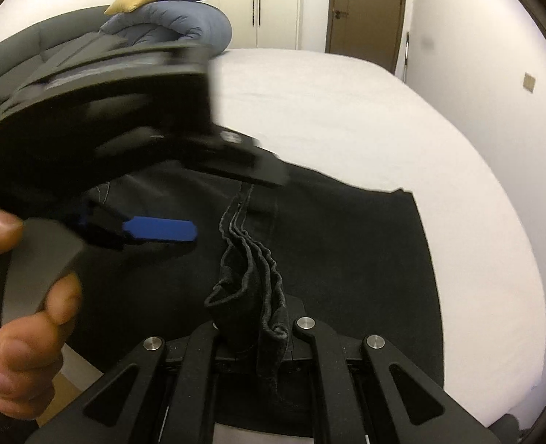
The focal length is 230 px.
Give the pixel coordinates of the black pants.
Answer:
(342, 241)

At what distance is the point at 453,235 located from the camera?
24.7cm

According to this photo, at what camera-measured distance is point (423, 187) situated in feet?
0.99

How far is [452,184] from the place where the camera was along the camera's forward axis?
1.066 ft

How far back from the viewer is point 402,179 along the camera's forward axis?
0.31 m

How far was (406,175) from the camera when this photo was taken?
1.043 ft

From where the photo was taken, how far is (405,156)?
359 mm

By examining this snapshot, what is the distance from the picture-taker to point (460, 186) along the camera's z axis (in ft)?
1.07
